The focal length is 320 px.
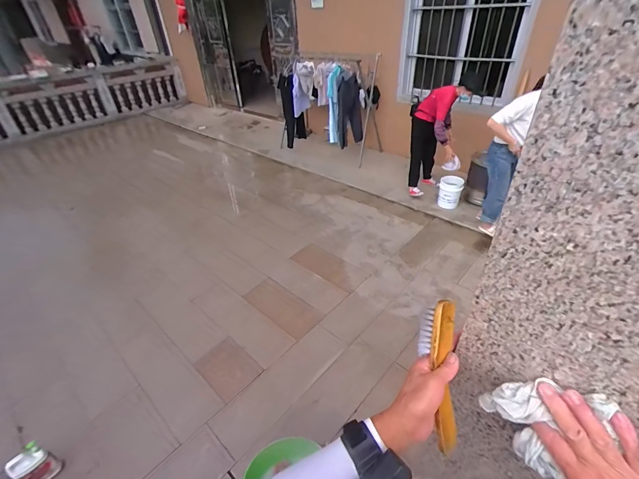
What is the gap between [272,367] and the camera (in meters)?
2.161

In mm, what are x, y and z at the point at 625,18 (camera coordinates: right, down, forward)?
(202, -145, 212)

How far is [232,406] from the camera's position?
1.947 m

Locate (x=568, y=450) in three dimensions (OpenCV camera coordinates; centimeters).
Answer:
(26.9, 22.9, 34.9)

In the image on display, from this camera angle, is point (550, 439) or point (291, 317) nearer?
point (550, 439)

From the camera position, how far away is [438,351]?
1.426 feet

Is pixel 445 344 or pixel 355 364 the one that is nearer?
pixel 445 344

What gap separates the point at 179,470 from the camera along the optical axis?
5.565 feet

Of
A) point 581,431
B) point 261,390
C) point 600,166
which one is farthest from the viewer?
point 261,390

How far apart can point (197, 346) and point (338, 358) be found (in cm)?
107.2

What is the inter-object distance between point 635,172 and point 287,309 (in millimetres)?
2462

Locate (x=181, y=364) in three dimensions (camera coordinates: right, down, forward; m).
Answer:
(-0.993, 0.897, 2.315)

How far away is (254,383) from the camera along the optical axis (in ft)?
6.784

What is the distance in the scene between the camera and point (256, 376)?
2.163 meters

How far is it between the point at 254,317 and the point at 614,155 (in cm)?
254.8

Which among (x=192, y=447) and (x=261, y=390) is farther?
(x=261, y=390)

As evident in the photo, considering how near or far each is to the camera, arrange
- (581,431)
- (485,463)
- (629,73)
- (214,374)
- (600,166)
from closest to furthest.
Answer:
(629,73), (600,166), (581,431), (485,463), (214,374)

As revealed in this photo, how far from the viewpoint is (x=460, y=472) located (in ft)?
1.977

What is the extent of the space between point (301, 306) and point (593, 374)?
2305mm

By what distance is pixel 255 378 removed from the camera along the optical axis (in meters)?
2.119

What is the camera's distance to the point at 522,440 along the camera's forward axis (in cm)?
38.7

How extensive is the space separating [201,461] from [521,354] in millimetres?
1940
